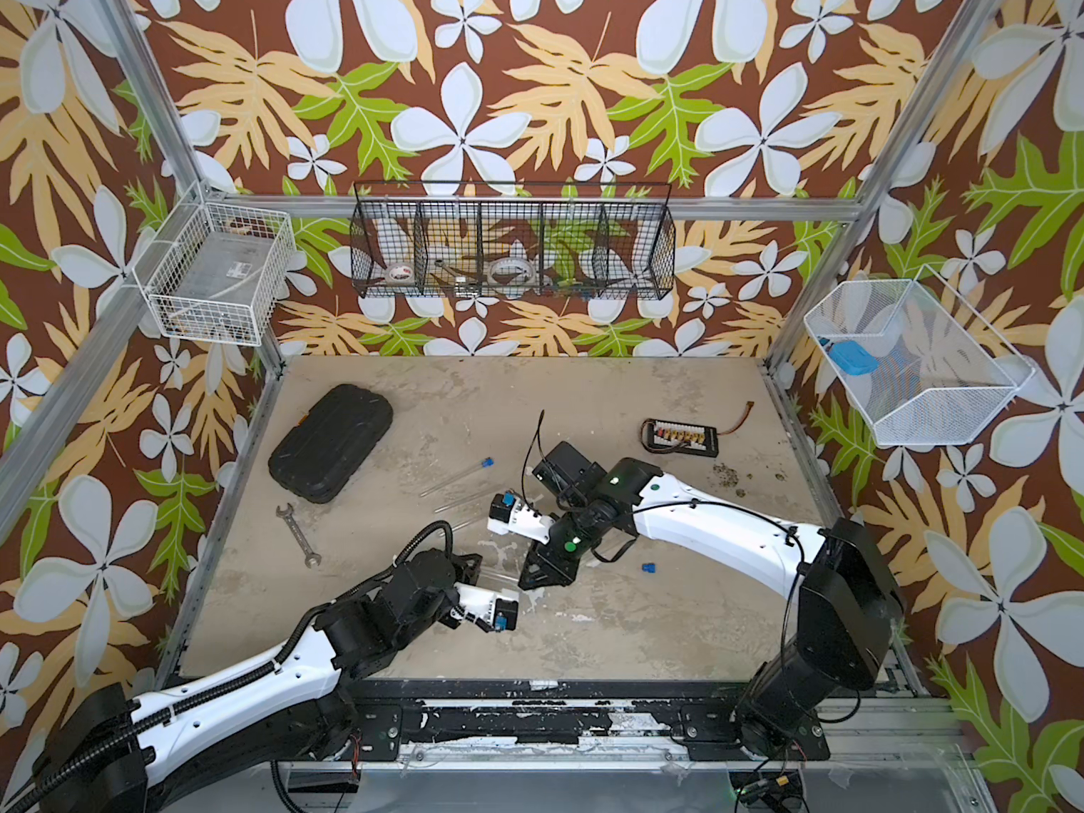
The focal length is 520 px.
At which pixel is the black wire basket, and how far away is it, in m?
(565, 241), 0.998 m
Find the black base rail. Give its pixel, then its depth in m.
(657, 721), 0.768 m
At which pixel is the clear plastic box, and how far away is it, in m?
(228, 267), 0.875 m
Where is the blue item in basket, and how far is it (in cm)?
(855, 360), 86.8 cm
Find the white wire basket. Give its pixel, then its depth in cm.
(218, 274), 87.3 cm
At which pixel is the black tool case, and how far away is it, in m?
(331, 443), 1.005 m
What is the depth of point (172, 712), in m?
0.46
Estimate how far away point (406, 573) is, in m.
0.60
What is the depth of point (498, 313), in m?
1.16
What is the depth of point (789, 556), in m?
0.48
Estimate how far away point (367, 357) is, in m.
1.26
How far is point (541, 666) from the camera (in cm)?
82.0
